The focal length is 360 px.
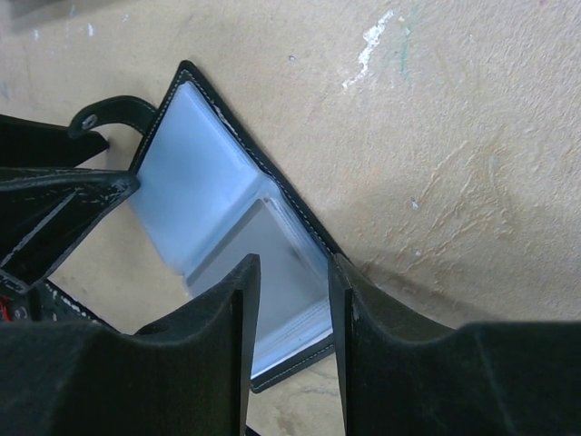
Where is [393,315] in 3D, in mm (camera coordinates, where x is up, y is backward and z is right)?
(-22, -83, 23)

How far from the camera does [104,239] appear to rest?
277mm

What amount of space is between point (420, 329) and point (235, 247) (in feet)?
0.402

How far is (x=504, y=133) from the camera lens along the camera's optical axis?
0.381 ft

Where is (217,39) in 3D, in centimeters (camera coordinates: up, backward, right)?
(8.8, -16.9, -3.8)

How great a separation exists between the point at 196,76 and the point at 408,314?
150 mm

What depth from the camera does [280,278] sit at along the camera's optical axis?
0.557 feet

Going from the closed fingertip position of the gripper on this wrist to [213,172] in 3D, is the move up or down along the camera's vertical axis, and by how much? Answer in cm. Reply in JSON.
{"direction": "up", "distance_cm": 4.1}

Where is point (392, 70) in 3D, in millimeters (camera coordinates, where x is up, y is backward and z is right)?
(56, -130, 35)

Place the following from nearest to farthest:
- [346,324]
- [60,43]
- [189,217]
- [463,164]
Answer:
[346,324]
[463,164]
[189,217]
[60,43]

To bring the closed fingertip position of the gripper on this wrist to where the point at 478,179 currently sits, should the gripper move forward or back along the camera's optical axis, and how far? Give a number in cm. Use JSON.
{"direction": "back", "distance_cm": 2.6}

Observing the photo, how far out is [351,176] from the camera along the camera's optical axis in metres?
0.150

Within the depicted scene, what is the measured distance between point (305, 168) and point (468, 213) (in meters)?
0.070

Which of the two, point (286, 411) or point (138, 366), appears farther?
point (286, 411)

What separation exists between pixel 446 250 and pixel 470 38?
7.3 cm

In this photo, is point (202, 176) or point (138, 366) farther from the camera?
point (202, 176)

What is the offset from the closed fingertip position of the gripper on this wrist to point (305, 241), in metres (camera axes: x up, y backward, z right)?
(0.008, -0.010, 0.005)

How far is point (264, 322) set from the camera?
0.181 meters

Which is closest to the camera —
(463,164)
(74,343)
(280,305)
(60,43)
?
(74,343)

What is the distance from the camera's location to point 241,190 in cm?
17.1

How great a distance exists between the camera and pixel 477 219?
12.7 centimetres

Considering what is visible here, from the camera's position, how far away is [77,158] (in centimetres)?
22.9

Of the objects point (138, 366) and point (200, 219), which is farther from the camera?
point (200, 219)

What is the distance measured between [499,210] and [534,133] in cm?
2.7

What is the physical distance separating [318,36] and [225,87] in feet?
0.179

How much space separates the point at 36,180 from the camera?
0.543 ft

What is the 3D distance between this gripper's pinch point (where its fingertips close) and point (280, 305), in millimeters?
35
